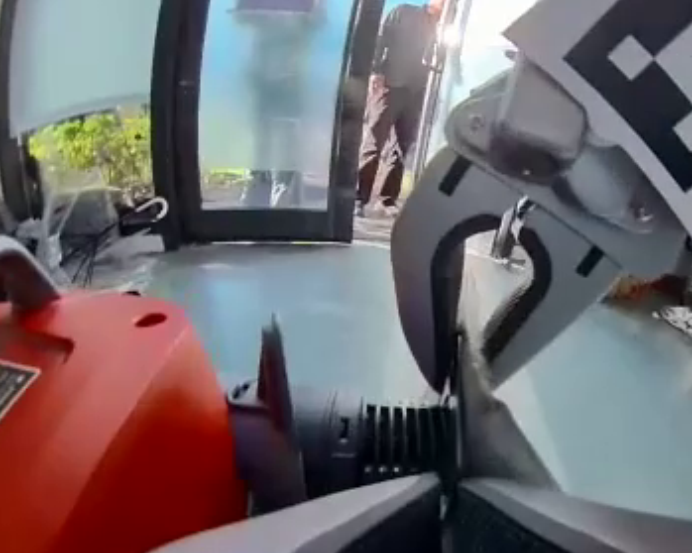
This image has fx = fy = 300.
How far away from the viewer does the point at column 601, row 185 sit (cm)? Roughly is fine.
The camera is 8 centimeters from the point at column 601, row 185.

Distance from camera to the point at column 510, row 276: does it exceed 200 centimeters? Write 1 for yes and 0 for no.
0

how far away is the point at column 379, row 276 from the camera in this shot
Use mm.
1376 millimeters, roughly.

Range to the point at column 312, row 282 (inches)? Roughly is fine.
About 52 inches from the camera.

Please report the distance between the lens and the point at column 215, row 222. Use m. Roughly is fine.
The camera is 1.65 meters from the point at column 215, row 222.

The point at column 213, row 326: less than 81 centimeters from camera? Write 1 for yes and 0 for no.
0

